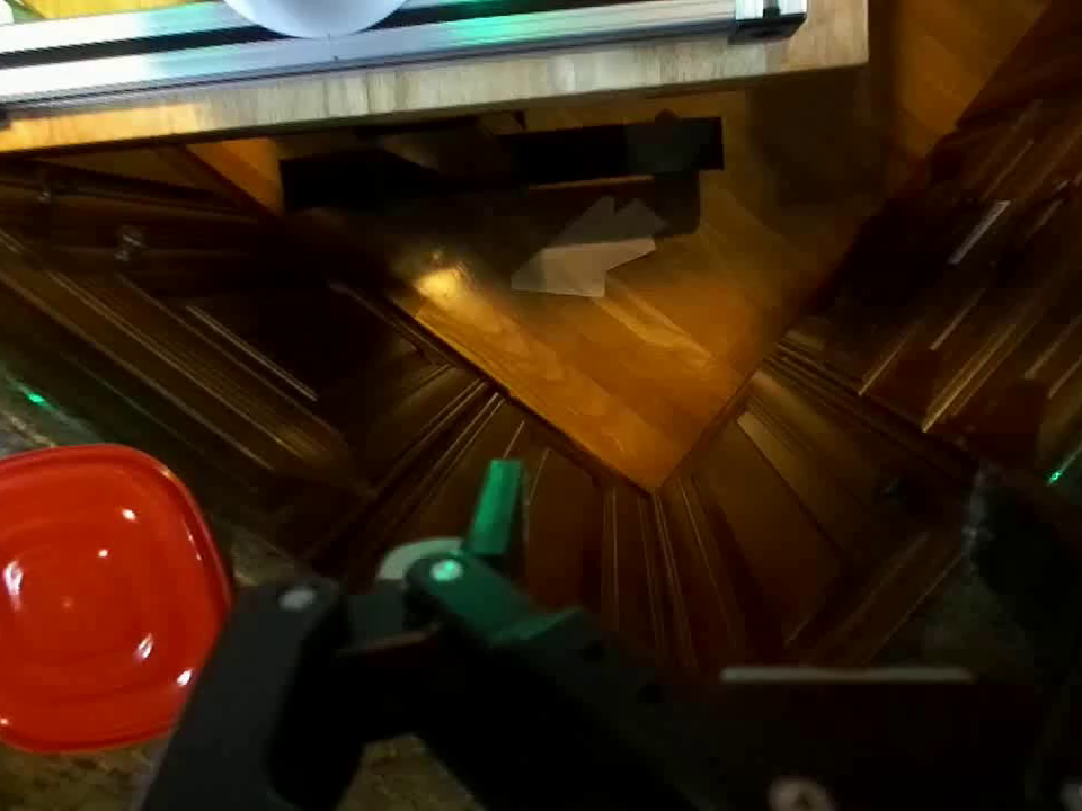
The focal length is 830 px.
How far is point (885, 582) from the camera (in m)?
0.455
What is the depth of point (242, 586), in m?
0.426
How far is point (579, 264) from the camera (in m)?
1.189
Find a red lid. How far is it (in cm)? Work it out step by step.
Pixel: (69, 572)
Edge pixels: (35, 451), (113, 745)
Apparent size = √((113 − 35)² + (745 − 451)²) = 304 px
Real size ≈ 15.7 cm
Distance = focal length × real size / apparent size = 830 × 15.7 / 304 = 42.9 cm
